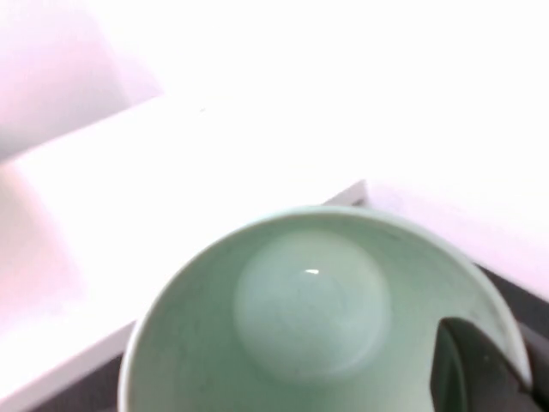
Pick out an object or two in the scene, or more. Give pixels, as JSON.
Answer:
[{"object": "cup", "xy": [300, 317]}]

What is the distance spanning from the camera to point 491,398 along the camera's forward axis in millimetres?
80

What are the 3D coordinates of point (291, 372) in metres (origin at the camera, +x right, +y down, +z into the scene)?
(0.007, 0.049, 0.158)

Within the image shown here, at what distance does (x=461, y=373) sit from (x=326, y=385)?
7.3cm

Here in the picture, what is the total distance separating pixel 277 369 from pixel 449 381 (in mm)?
66

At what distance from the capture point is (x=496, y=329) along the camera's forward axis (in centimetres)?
10.8

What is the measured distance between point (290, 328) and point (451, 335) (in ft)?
0.20

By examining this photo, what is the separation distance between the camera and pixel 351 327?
6.13 inches

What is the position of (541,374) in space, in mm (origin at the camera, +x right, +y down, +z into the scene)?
(48, 29, 92)

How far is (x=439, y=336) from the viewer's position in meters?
0.11

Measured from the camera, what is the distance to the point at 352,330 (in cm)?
15.6

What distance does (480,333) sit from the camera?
0.339 feet

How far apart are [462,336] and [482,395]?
0.85 inches

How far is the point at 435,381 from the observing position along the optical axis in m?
0.11

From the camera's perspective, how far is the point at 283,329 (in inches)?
6.16
